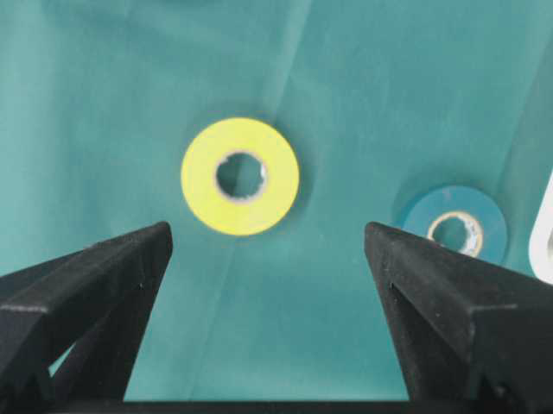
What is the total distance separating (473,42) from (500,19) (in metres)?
0.022

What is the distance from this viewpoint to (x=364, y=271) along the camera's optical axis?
14.63 inches

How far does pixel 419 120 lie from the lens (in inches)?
13.97

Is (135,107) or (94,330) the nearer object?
(94,330)

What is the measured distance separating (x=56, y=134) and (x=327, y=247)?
18.5cm

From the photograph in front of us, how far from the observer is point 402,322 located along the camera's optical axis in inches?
5.01

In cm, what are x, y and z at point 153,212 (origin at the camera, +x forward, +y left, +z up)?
(36.0, 7.8, 0.1)

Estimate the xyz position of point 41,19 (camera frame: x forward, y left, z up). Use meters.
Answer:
(0.333, 0.139, 0.116)

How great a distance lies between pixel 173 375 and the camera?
0.381 m

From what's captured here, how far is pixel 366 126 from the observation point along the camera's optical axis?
1.160ft

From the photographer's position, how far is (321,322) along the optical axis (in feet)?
1.239

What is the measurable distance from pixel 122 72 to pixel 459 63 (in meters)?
0.208

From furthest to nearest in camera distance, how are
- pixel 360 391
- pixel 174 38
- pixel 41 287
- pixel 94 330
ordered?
pixel 360 391, pixel 174 38, pixel 94 330, pixel 41 287

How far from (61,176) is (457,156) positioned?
0.823 feet

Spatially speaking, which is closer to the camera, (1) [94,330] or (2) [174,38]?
(1) [94,330]

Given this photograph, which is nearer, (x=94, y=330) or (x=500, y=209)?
(x=94, y=330)

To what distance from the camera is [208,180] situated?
34.6 cm

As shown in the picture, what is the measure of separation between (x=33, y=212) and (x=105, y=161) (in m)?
0.057

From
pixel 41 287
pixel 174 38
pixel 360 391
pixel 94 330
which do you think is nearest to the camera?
pixel 41 287

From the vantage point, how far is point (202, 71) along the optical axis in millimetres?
343

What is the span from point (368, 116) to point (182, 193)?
12.7 cm

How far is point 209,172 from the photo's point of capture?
346 millimetres

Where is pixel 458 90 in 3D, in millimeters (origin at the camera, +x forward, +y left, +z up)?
(353, -115, 78)
